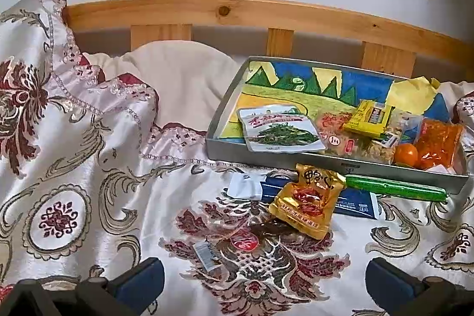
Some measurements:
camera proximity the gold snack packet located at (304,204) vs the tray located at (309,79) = gold snack packet
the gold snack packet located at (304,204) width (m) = 0.057
